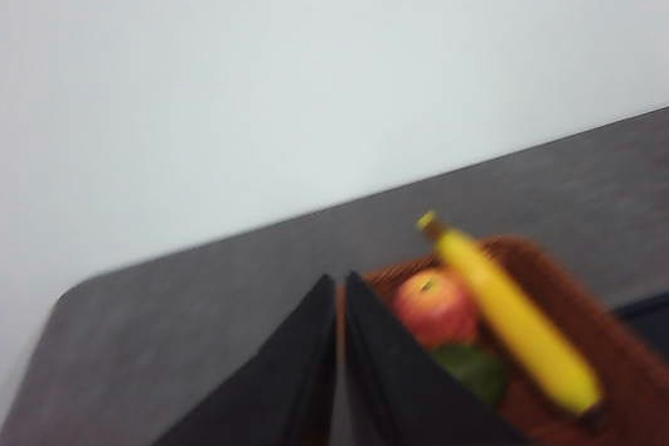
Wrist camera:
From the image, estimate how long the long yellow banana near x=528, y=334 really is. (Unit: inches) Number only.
7.3
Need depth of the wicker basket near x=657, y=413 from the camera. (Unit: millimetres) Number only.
359
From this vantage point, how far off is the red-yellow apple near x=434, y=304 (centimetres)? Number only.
45.2
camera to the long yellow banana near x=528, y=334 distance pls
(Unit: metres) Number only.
0.434
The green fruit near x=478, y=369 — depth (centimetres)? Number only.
40.6
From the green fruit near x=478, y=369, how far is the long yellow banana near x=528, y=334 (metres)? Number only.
0.055
